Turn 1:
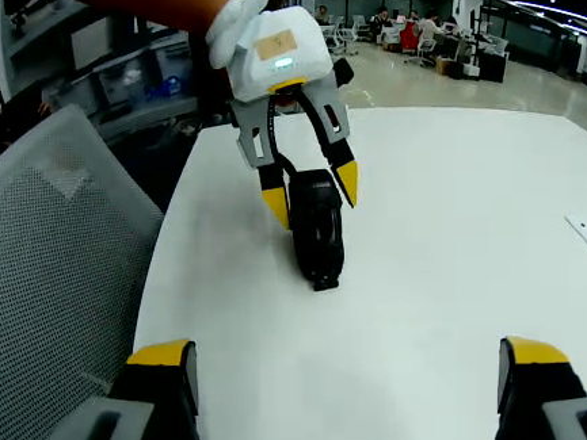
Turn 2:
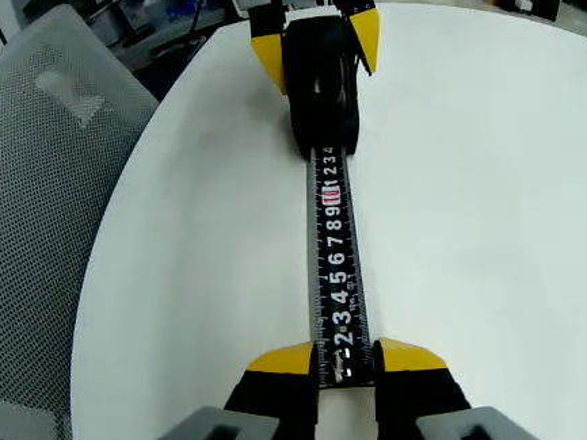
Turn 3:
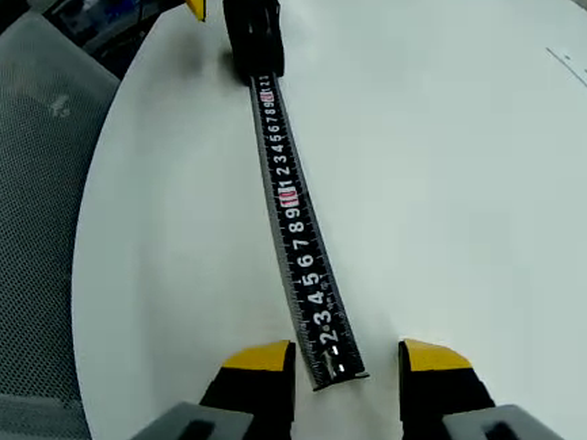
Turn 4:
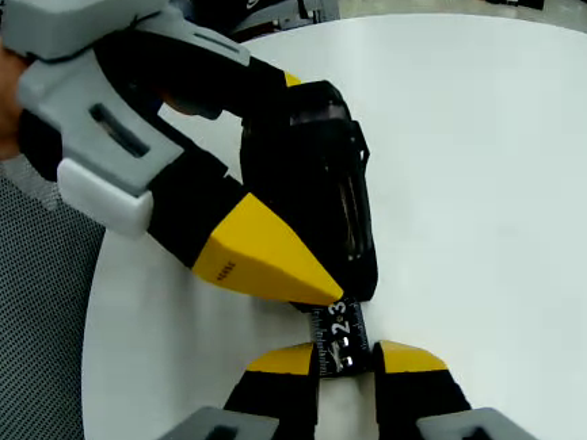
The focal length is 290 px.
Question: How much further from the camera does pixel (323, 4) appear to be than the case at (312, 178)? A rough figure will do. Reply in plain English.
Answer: The additional distance from the camera to pixel (323, 4), beyond the case at (312, 178), is 61 centimeters.

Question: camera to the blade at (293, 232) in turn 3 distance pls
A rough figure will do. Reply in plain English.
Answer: The camera sees the blade at (293, 232) in turn 3 at a depth of 15 centimeters.

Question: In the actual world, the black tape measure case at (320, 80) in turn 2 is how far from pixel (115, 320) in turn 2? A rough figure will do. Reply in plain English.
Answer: The vector from the black tape measure case at (320, 80) in turn 2 to pixel (115, 320) in turn 2 has a length of 20 centimeters.

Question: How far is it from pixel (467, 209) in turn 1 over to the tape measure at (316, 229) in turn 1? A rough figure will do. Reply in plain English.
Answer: The actual distance between pixel (467, 209) in turn 1 and the tape measure at (316, 229) in turn 1 is close to 23 centimeters.

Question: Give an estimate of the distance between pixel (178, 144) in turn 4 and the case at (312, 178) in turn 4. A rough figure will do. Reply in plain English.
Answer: In the real scene, pixel (178, 144) in turn 4 and the case at (312, 178) in turn 4 are separated by 5 centimeters, point to point.

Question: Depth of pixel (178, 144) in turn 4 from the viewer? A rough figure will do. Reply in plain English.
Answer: Pixel (178, 144) in turn 4 has a depth from the camera of 8 centimeters.

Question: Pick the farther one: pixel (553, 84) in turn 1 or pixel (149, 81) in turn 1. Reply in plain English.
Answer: From the camera's viewpoint, the farther of pixel (553, 84) in turn 1 and pixel (149, 81) in turn 1 is pixel (553, 84) in turn 1.

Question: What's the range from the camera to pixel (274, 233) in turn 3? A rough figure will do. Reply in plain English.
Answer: Seen from the camera, pixel (274, 233) in turn 3 lies at a depth of 17 centimeters.

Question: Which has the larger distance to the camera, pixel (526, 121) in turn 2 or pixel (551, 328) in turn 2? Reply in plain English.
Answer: Of pixel (526, 121) in turn 2 and pixel (551, 328) in turn 2, the one with the larger depth is pixel (526, 121) in turn 2.

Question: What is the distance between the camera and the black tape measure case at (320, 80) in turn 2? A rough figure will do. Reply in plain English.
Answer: From where the picture was taken, the black tape measure case at (320, 80) in turn 2 is about 16 centimeters away.

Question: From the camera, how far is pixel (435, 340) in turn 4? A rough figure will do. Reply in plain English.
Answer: From where the picture was taken, pixel (435, 340) in turn 4 is about 12 centimeters away.

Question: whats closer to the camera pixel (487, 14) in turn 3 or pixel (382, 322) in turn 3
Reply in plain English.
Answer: Between pixel (487, 14) in turn 3 and pixel (382, 322) in turn 3, the one that comes first in depth is pixel (382, 322) in turn 3.

